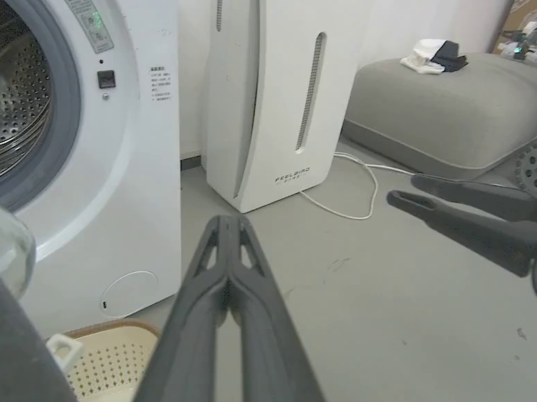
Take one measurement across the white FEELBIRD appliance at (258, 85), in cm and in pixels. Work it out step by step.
Real size ≈ 40.2 cm
Endpoints: (208, 83), (350, 91)
Size in the image = sqrt((350 - 208)^2 + (91 - 83)^2) = 142 px
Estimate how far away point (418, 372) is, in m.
0.64
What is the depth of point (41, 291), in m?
0.52
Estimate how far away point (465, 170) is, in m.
1.10
